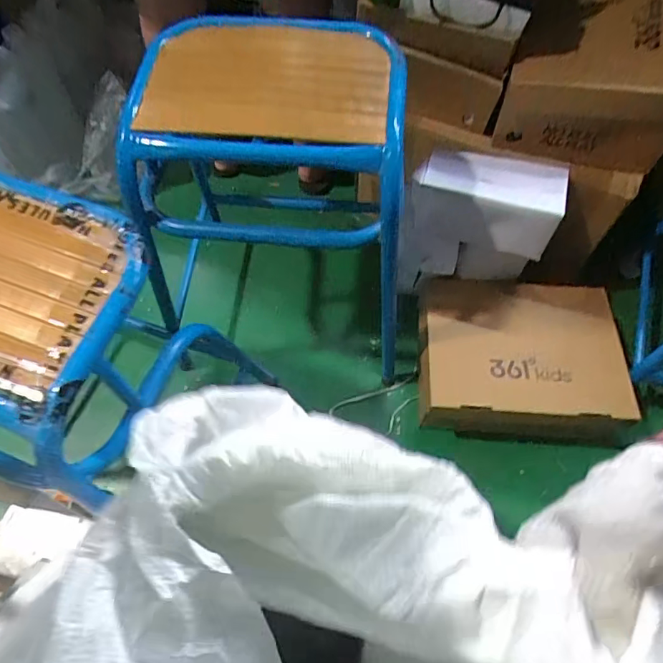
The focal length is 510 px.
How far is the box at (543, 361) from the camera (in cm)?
85.7
